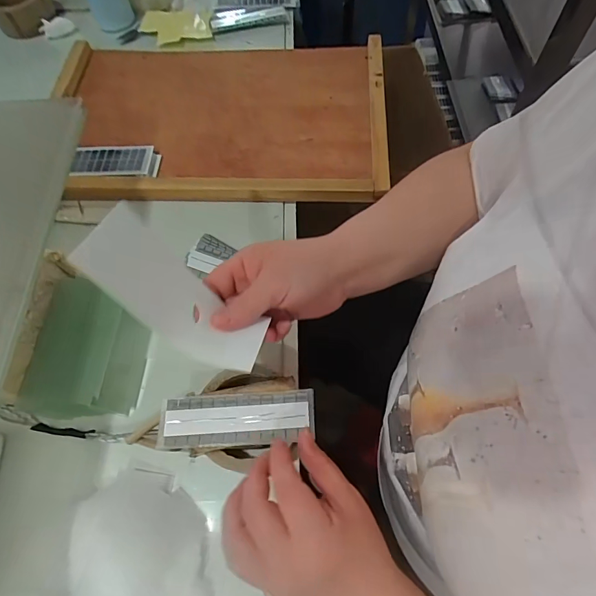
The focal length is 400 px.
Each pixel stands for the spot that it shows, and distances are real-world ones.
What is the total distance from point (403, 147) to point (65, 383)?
0.833 meters

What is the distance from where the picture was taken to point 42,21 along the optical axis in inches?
26.47

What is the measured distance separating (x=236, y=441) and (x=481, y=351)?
0.213 meters

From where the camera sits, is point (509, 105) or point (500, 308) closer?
point (500, 308)

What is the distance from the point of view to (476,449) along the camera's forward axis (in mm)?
246

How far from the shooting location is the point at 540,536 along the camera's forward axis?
201 millimetres

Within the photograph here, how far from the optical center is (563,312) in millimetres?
219

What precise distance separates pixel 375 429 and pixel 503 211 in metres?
0.410

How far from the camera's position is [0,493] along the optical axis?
0.370 meters

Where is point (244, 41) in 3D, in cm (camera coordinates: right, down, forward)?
(-8.9, -42.5, 67.5)

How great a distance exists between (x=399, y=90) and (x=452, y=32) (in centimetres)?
63.5

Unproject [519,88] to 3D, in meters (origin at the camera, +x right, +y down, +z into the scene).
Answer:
(0.616, -0.581, 1.106)

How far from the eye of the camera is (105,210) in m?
0.512

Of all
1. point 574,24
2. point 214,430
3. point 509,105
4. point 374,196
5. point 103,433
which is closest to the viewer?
point 214,430

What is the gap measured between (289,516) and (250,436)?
0.102 metres

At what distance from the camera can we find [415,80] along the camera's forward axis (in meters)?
0.913

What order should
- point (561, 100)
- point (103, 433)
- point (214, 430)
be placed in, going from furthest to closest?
point (103, 433)
point (214, 430)
point (561, 100)

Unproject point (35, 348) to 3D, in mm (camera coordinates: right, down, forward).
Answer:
(-254, 49, 390)

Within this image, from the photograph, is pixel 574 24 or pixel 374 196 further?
pixel 574 24

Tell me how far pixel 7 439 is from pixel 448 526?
39.9 cm

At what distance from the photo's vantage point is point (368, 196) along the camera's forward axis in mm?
492

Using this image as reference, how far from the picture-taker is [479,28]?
49.93 inches

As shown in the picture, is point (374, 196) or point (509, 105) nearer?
point (374, 196)
